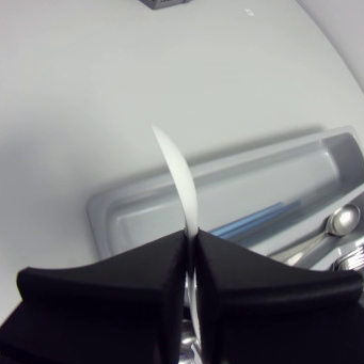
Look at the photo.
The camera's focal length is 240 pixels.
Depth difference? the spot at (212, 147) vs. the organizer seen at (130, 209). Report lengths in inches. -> 2.0 inches.
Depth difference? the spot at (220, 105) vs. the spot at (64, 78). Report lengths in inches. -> 2.1 inches.
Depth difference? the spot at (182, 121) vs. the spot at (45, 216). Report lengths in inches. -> 2.7 inches.
